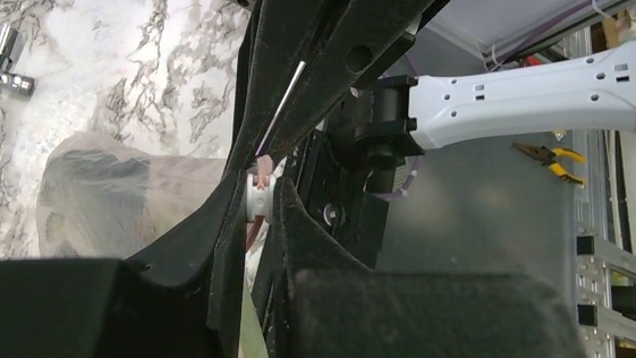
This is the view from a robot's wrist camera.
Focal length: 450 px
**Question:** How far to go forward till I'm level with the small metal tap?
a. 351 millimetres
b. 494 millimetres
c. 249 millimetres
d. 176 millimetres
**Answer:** c

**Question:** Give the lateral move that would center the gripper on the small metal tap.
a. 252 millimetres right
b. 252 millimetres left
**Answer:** b

